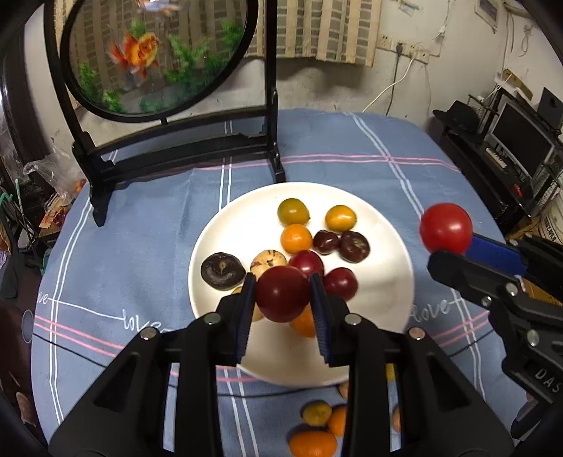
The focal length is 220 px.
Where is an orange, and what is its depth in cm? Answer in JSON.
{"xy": [296, 238], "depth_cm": 24.3}
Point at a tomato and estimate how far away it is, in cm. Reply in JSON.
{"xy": [446, 227], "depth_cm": 8.2}
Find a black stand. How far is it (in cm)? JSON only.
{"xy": [104, 175], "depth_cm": 30.1}
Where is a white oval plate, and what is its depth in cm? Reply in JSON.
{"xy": [247, 227], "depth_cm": 27.7}
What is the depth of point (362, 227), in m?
0.278
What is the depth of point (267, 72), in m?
0.253
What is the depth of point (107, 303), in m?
0.206
